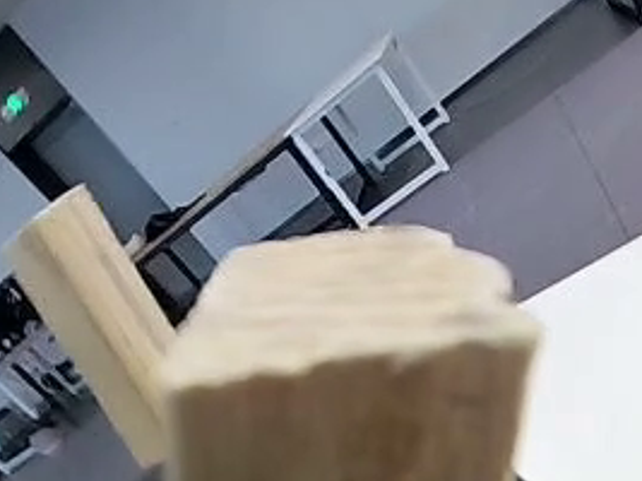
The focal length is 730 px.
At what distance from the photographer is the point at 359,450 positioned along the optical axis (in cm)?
5.3

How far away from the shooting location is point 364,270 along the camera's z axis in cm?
6.8

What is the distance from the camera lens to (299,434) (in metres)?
0.053

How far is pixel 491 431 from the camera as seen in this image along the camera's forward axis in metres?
0.053

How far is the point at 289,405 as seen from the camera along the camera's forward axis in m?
0.053

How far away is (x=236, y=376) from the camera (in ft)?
0.175

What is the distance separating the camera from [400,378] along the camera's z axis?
2.03 inches
